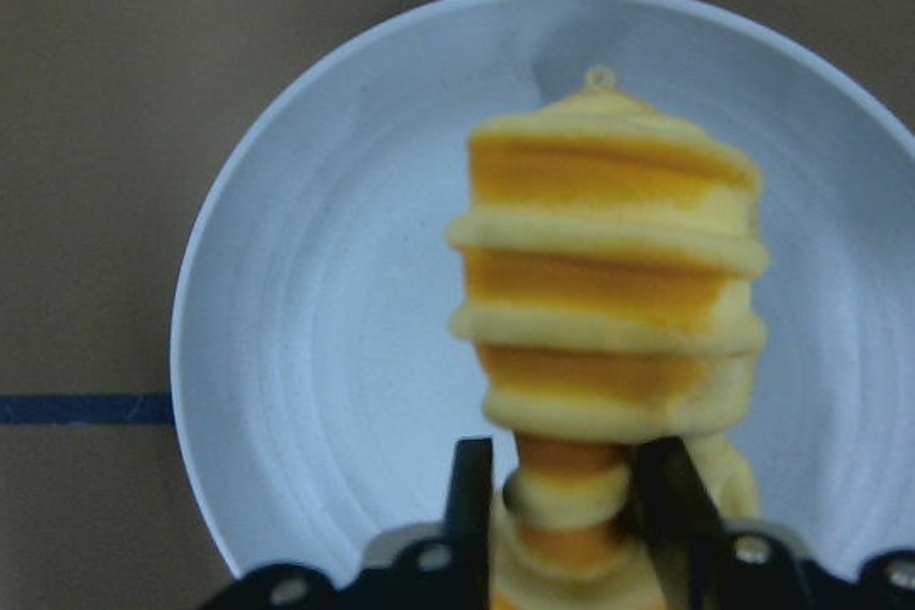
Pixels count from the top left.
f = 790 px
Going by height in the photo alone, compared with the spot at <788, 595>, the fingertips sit higher.
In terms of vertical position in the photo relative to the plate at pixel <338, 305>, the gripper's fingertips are further down.
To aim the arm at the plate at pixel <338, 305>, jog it 6.1 centimeters left and 2.3 centimeters up.
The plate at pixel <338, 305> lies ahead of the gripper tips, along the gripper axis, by 6.7 centimeters.
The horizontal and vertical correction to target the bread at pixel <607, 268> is 0.8 centimeters right and 4.5 centimeters up.
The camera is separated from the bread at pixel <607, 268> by 15.9 centimeters.
